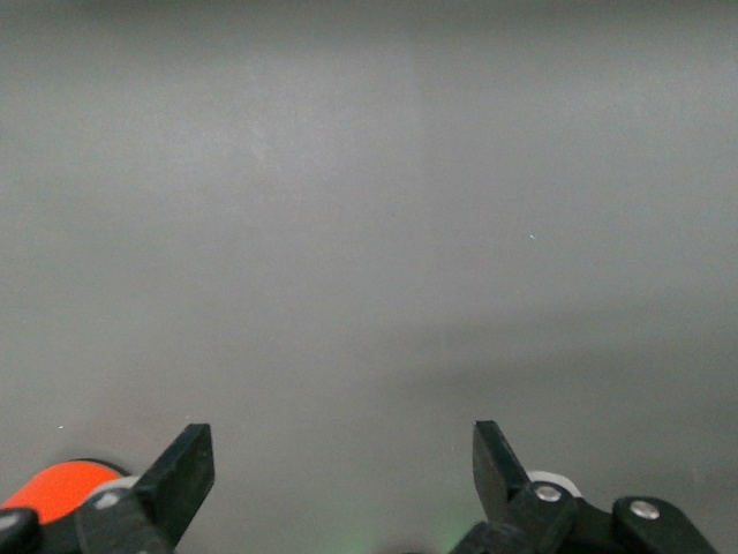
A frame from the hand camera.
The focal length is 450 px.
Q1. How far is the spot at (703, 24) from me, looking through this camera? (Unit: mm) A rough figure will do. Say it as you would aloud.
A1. five hundred sixty-six millimetres

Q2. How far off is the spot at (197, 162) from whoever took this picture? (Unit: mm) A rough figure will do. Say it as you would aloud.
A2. five hundred eighty-seven millimetres

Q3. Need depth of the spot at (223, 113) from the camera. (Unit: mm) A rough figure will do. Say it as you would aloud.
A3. five hundred seventy-eight millimetres

